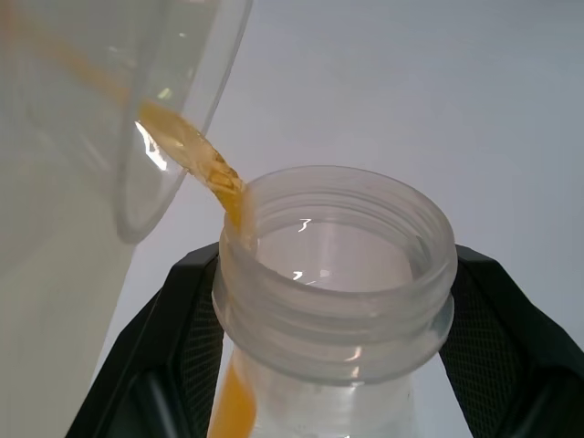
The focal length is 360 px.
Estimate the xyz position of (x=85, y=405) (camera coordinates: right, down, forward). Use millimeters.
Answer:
(-33, 31, 58)

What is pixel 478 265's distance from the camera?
0.075 metres

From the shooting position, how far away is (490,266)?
0.075m

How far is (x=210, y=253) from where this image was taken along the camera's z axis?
0.265 ft

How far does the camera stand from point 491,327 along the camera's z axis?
67 mm

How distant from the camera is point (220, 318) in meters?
0.075

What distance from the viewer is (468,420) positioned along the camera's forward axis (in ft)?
0.243

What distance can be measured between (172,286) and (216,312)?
0.43 inches

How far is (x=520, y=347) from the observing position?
60 mm

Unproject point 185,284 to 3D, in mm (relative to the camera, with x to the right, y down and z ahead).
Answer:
(-20, 13, 71)

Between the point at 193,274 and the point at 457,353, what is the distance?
0.058 m

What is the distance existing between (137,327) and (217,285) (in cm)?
1.7

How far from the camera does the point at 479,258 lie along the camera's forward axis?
7.7 centimetres

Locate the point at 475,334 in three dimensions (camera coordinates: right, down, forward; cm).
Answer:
(3.8, 2.4, 7.1)

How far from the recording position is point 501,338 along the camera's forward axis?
0.064m
